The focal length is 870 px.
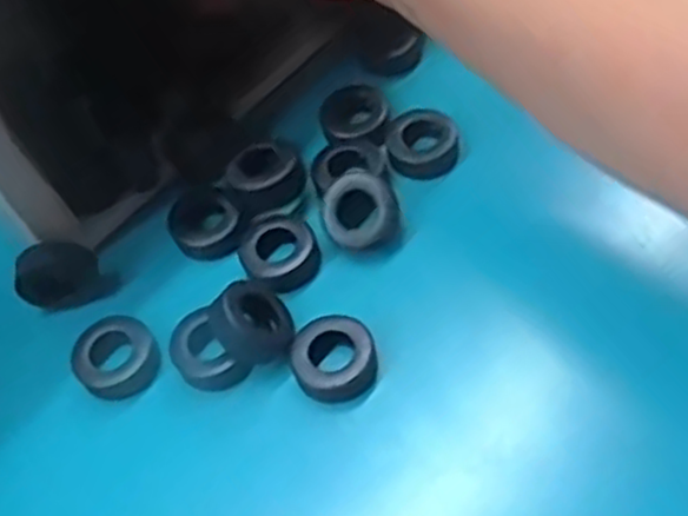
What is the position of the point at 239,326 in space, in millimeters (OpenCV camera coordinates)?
(-46, 30, 384)

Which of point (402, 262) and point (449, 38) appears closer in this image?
point (449, 38)

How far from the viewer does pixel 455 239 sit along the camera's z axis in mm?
427

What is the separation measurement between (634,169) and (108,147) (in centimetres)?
27.2

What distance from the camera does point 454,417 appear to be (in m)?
0.366

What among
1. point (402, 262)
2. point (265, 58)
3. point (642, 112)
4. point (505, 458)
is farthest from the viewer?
point (265, 58)

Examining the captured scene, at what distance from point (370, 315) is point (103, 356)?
0.410ft

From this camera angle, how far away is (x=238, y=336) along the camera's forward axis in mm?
385

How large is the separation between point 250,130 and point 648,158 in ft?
0.782

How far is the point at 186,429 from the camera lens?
1.291 feet

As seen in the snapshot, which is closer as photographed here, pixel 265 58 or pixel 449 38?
pixel 449 38

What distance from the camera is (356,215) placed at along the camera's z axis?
42.2cm

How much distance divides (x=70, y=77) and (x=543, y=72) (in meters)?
0.253

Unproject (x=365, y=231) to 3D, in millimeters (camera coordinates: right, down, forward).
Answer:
(11, -13, 421)

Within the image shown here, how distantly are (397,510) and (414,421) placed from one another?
0.124ft

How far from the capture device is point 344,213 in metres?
0.422

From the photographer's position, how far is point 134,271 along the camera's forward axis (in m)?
0.446

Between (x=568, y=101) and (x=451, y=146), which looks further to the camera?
(x=451, y=146)

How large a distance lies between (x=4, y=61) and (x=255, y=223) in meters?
0.148

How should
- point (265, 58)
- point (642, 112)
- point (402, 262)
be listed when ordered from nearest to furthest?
point (642, 112) → point (402, 262) → point (265, 58)

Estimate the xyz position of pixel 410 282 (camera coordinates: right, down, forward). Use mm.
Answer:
(32, 11, 414)

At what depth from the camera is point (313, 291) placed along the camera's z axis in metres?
0.414

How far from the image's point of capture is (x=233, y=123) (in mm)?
486
